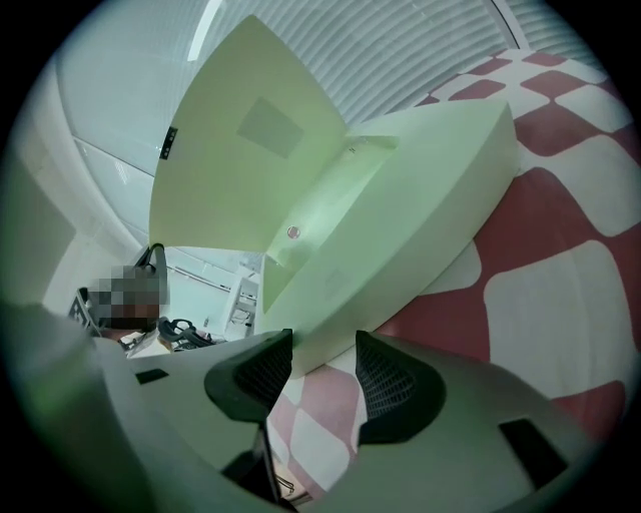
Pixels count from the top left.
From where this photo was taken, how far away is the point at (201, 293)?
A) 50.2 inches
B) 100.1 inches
B)

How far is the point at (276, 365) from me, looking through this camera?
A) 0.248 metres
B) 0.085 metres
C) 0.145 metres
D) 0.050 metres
B)

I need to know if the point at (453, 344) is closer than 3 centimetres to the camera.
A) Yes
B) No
B)

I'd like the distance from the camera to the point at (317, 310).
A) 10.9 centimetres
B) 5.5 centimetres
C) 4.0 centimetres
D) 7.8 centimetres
A)

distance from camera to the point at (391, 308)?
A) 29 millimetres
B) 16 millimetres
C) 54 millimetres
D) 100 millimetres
D)

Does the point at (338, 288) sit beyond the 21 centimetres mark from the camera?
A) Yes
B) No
B)

